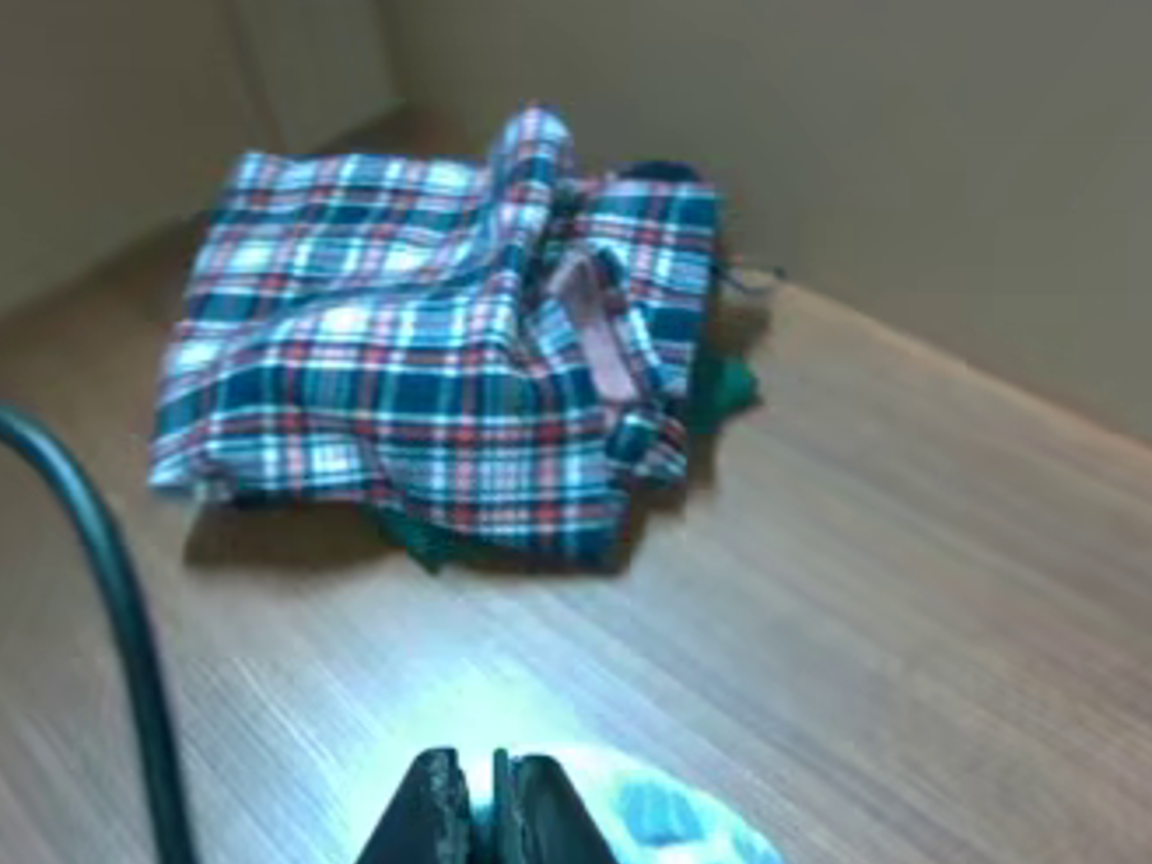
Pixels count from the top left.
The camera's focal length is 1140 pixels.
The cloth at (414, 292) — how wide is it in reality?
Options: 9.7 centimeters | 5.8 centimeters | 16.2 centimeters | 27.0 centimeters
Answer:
27.0 centimeters
